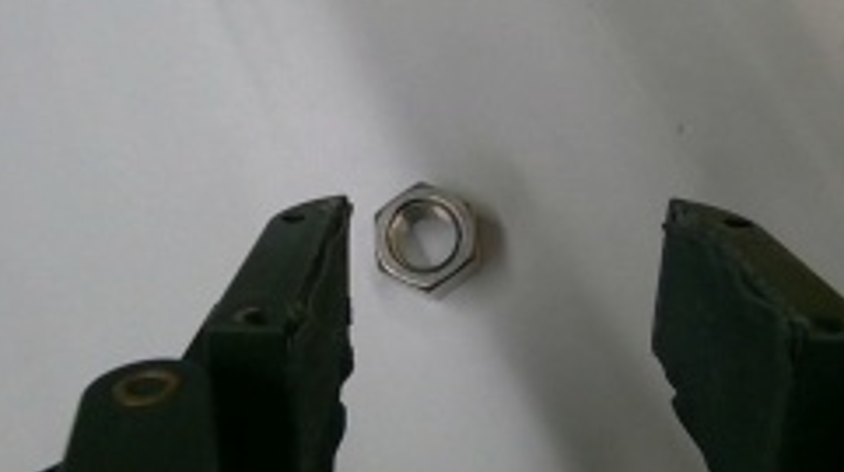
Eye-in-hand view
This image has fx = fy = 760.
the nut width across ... 0.024 m.
